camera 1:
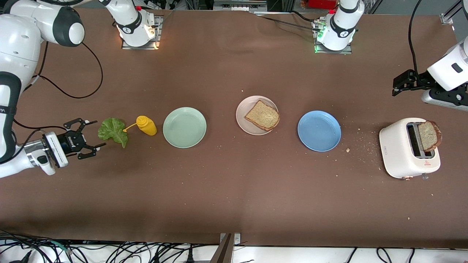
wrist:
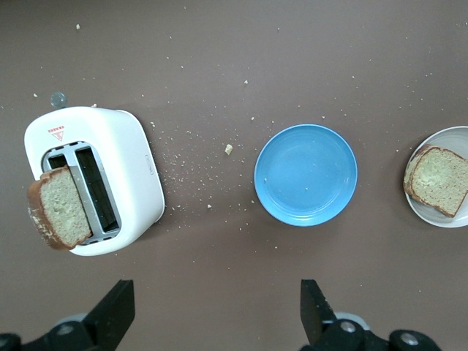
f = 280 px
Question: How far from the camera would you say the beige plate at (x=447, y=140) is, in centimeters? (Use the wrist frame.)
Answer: 54.5

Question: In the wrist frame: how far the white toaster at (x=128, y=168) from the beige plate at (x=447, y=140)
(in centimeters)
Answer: 58.8

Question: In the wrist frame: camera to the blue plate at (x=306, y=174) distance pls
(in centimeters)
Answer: 55.8

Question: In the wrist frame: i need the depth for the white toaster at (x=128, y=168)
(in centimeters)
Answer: 43.3

